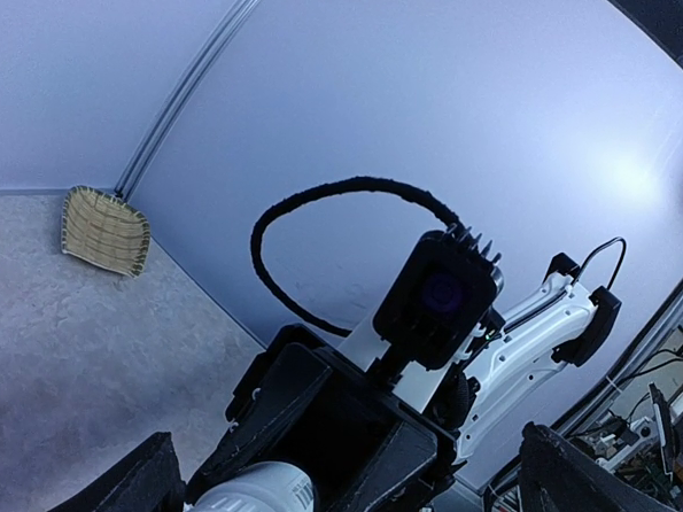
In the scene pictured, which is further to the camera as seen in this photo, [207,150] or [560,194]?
[207,150]

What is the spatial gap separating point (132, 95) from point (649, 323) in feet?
3.509

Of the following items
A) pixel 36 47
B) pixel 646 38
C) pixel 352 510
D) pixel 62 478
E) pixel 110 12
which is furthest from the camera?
pixel 646 38

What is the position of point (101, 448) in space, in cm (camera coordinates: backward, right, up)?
(-32.9, -24.3, -19.4)

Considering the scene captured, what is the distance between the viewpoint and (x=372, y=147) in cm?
69.7

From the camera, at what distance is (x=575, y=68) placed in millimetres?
589

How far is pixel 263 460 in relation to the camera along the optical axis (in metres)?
0.121

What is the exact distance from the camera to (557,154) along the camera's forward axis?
620 mm

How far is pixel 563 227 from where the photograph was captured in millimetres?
633

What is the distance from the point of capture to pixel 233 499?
0.081 meters

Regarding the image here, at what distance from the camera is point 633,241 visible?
1.972 feet

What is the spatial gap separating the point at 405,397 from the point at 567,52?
0.705m

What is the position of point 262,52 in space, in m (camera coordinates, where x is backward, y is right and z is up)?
(-0.724, -0.157, 0.402)

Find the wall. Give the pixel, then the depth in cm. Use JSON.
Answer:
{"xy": [625, 173], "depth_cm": 59.1}

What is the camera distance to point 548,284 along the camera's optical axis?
1.237 feet

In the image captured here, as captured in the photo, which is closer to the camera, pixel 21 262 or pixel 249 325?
pixel 21 262

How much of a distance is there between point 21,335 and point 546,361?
60.5cm

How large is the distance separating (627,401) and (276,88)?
3.018 ft
